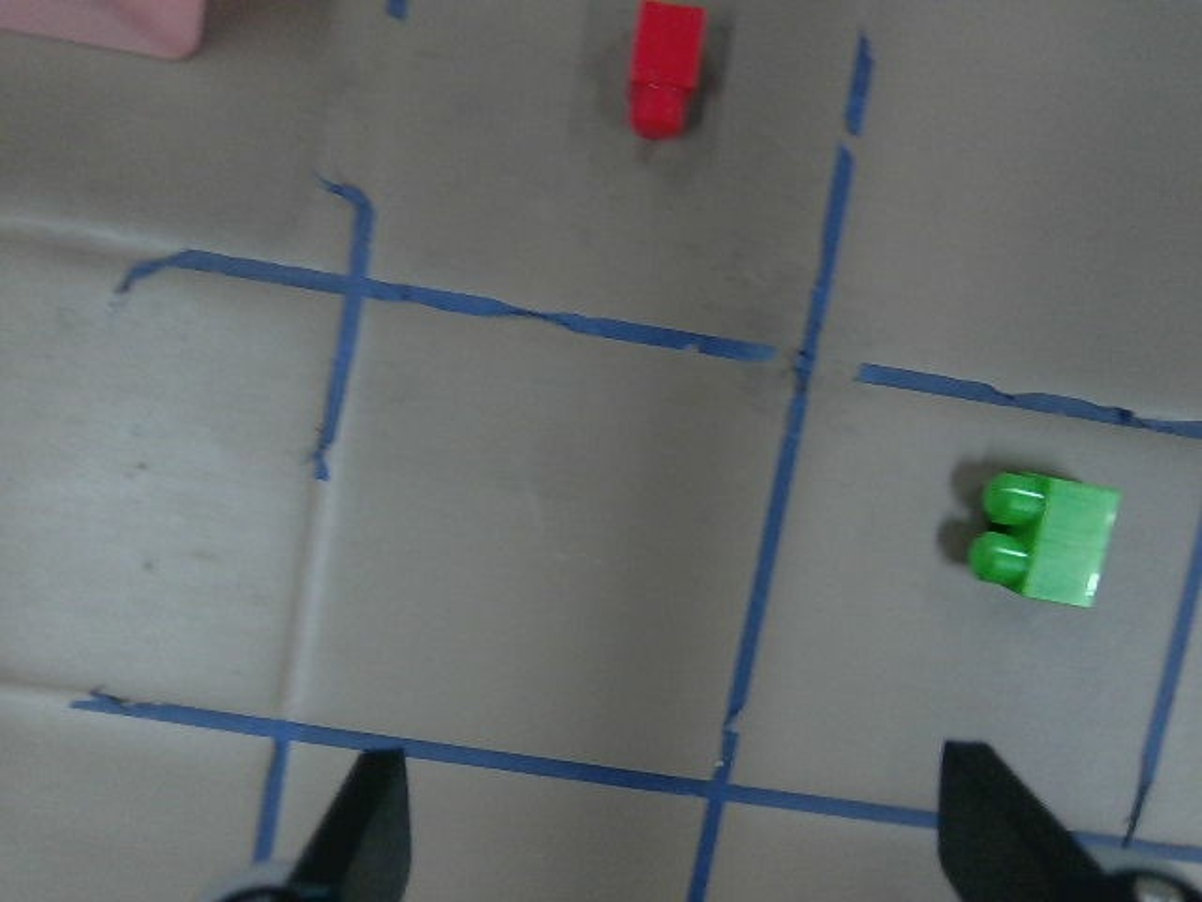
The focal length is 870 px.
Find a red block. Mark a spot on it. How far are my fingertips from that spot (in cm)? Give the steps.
Where the fingertips would meet: pixel (669, 765), depth ≈ 16.0 cm
Red block: pixel (665, 70), depth ≈ 41.4 cm
Forward = object depth - fingertip depth = 41.4 - 16.0 = 25.4 cm
Right of the fingertips ≈ 1.7 cm
Down from the fingertips ≈ -23.8 cm
Distance = sqrt(forward^2 + right^2 + down^2) = sqrt(25.4^2 + 1.7^2 + (-23.8)^2) = 34.8 cm
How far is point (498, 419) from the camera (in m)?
0.461
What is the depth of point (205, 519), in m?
0.460
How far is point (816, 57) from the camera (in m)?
0.449
